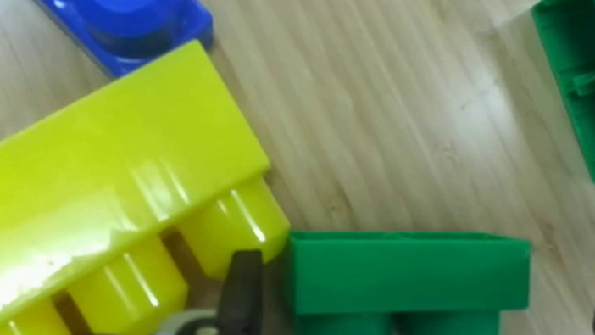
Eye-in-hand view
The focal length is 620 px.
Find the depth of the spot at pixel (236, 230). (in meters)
approximately 0.161 m
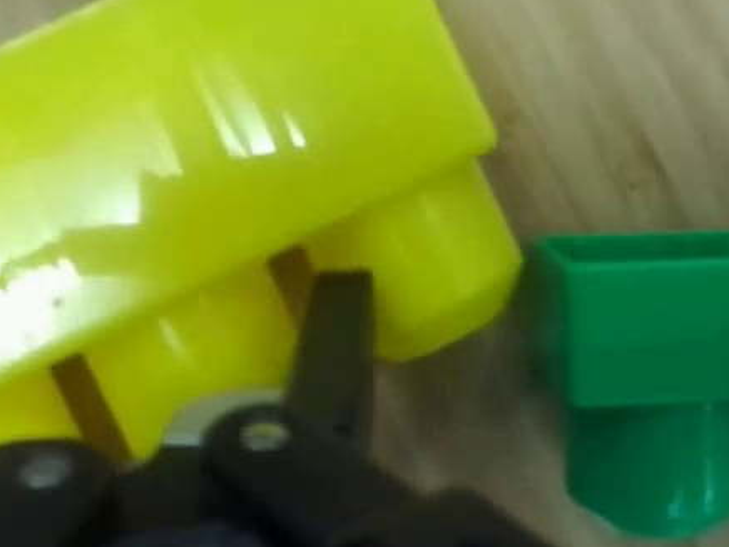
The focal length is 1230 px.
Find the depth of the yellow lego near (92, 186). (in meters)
approximately 0.153 m
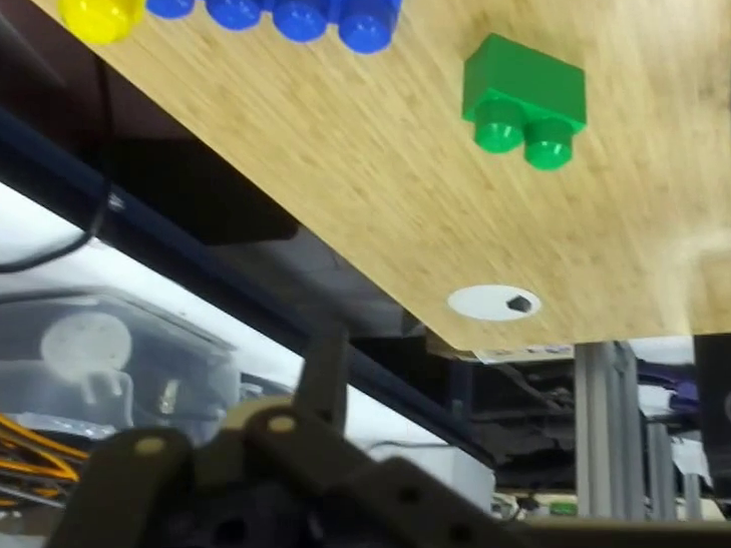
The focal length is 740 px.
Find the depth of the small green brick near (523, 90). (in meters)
approximately 0.393 m
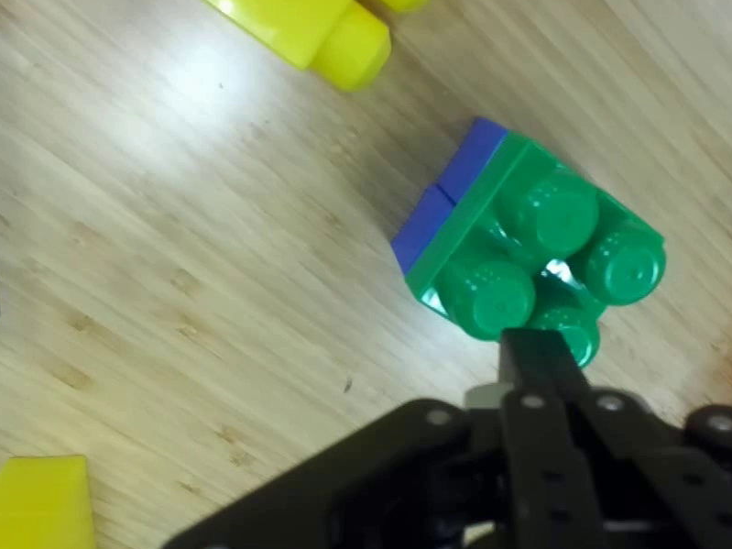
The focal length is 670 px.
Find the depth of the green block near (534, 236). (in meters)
approximately 0.196 m
